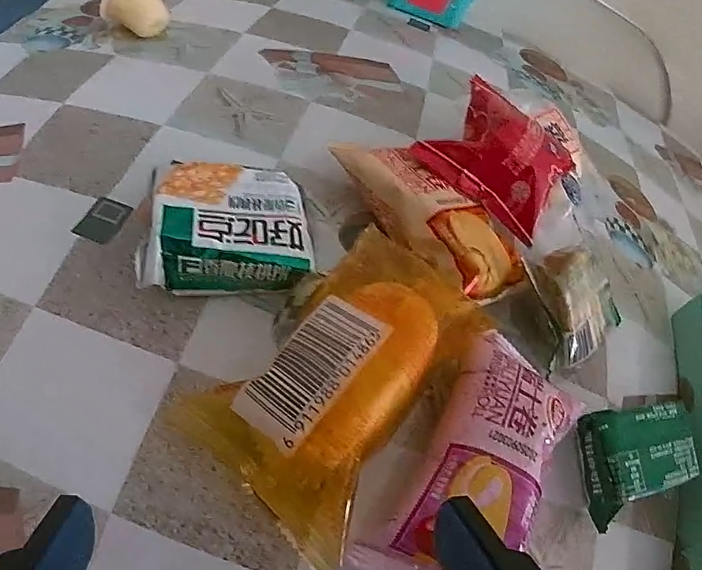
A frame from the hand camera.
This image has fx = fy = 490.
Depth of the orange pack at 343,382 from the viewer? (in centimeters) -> 13.8cm
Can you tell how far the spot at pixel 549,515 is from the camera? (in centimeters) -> 18.0cm
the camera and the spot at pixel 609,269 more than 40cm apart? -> no
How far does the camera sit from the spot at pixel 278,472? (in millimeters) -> 136mm
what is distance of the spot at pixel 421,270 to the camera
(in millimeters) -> 167mm
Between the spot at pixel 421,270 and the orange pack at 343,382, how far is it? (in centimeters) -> 5.1cm
